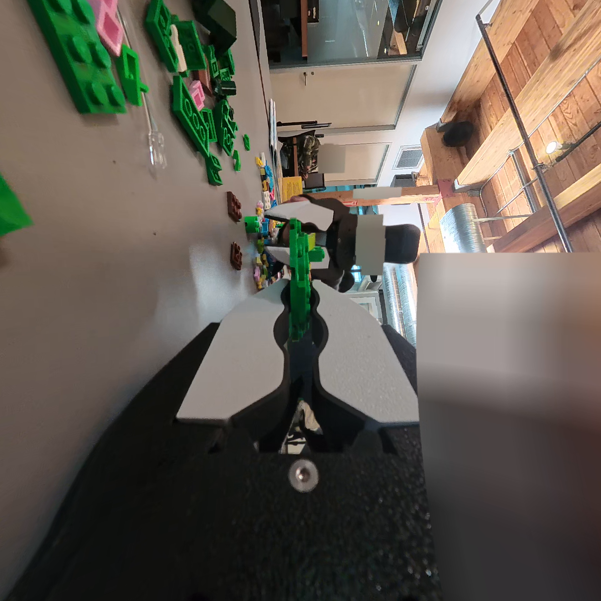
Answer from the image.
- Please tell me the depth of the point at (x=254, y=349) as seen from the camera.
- Approximately 8 cm.
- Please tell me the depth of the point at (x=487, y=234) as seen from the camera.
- Approximately 363 cm.
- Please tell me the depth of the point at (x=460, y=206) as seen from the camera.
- Approximately 303 cm.
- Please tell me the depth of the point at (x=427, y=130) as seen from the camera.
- Approximately 420 cm.
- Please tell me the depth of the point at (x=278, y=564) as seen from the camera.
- Approximately 4 cm.
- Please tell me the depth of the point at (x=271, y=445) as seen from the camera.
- Approximately 23 cm.
